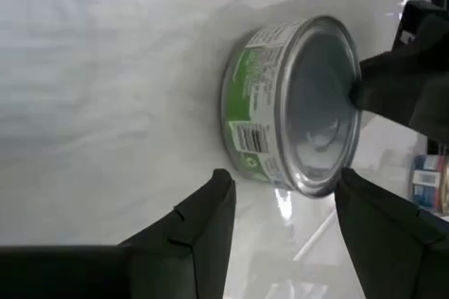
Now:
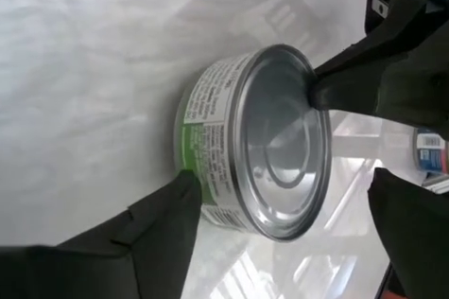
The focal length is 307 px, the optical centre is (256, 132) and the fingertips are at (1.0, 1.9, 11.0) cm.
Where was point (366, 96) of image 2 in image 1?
[404, 105]
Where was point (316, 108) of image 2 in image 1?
[355, 105]
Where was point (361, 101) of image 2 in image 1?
[399, 110]
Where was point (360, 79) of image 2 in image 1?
[403, 88]
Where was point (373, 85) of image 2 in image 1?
[414, 96]
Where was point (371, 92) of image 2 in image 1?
[409, 103]
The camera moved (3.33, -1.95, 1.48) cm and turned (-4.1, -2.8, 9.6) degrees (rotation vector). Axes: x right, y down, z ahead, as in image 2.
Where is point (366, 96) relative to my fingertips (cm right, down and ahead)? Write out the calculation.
In image 1: (404, 105)
Lens distortion: small
With the camera's turn undone = (404, 105) rotated by (4.1, 2.8, -9.6) degrees = (416, 55)
Shift in x = 416 - 366 = 50 px
Pixels from centre = 416 - 256 = 160 px
Depth = (focal length × move right - pixels from centre × move ahead) / shift = (307 × 3.33 - 160 × 1.48) / 50 = (1022.31 - 236.8) / 50 = 785.51 / 50 = 15.7 cm
Right of the camera = (x - centre x) × depth / focal length = (366 - 256) × 15.7 / 307 = 5.6 cm
Down from the camera = (y - centre y) × depth / focal length = (96 - 132) × 15.7 / 307 = -1.8 cm
Offset = (right, down, depth) - fingertips = (5.6, -1.8, 15.7) - (1.0, 1.9, 11.0) = (4.6, -3.7, 4.7) cm
Is that point where the fingertips would close? no
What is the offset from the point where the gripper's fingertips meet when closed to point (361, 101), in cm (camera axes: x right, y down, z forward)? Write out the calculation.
In image 1: (399, 110)
Lens distortion: small
With the camera's turn undone = (399, 110) rotated by (4.1, 2.8, -9.6) degrees = (411, 61)
Shift in x = 411 - 361 = 50 px
Pixels from centre = 411 - 256 = 155 px
Depth = (focal length × move right - pixels from centre × move ahead) / shift = (307 × 3.33 - 155 × 1.48) / 50 = (1022.31 - 229.4) / 50 = 792.91 / 50 = 15.9 cm
Right of the camera = (x - centre x) × depth / focal length = (361 - 256) × 15.9 / 307 = 5.4 cm
Down from the camera = (y - centre y) × depth / focal length = (101 - 132) × 15.9 / 307 = -1.6 cm
Offset = (right, down, depth) - fingertips = (5.4, -1.6, 15.9) - (1.0, 1.9, 11.0) = (4.4, -3.5, 4.9) cm
Is that point where the fingertips would close? no
